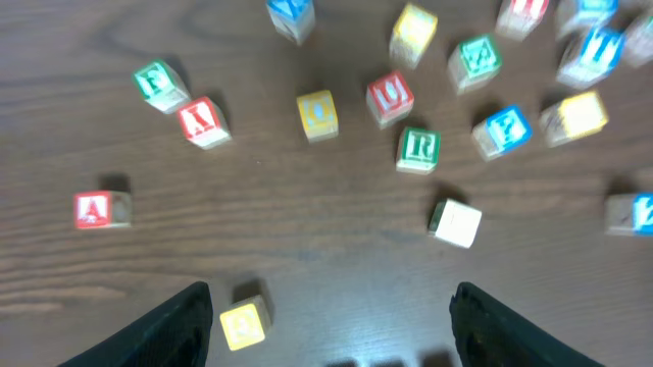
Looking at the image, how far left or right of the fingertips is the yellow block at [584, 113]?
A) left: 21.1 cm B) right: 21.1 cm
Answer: B) right: 21.1 cm
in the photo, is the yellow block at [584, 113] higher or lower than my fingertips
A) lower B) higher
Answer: B) higher
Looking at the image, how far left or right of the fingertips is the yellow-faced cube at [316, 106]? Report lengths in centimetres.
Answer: left: 1.0 cm
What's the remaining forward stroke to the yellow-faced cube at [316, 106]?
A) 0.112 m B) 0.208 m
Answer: B) 0.208 m
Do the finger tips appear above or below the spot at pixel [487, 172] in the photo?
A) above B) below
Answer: B) below
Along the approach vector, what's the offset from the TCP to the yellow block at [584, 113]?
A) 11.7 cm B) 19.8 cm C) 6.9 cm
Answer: B) 19.8 cm
